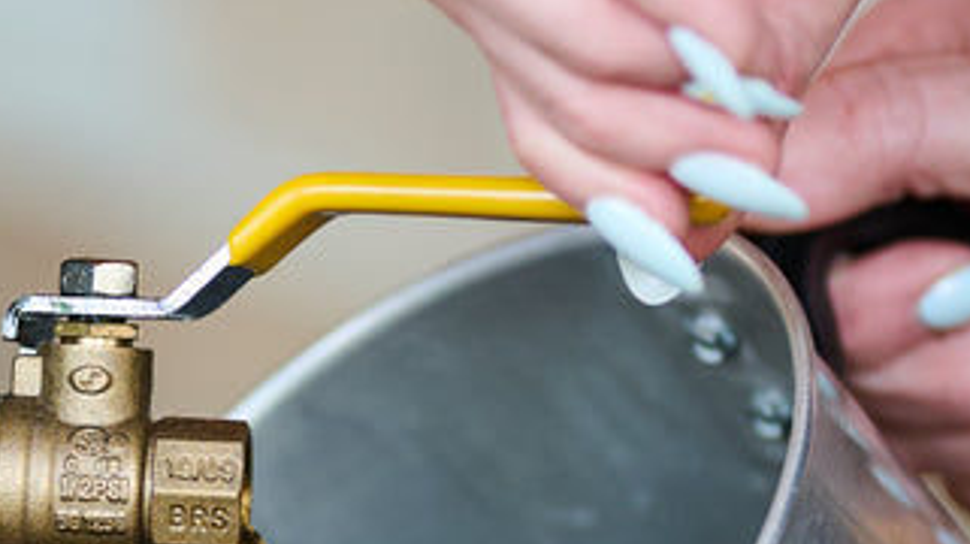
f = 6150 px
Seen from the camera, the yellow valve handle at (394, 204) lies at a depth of 29.8 inches.
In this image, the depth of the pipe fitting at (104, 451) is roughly 30.0 inches.
